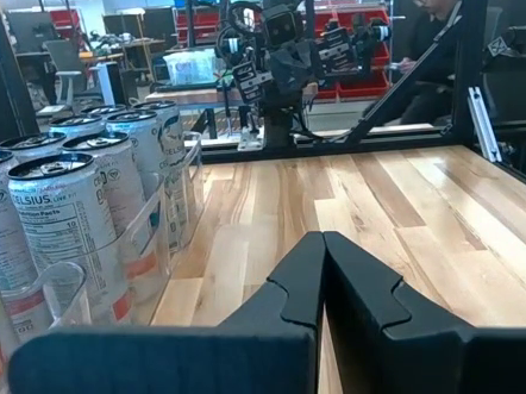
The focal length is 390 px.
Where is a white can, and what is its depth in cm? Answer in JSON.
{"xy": [137, 124], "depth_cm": 40.5}
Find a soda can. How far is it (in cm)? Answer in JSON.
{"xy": [55, 181], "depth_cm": 25.1}
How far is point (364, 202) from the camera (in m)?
0.55
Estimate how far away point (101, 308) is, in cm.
28.6
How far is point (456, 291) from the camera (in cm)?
36.3
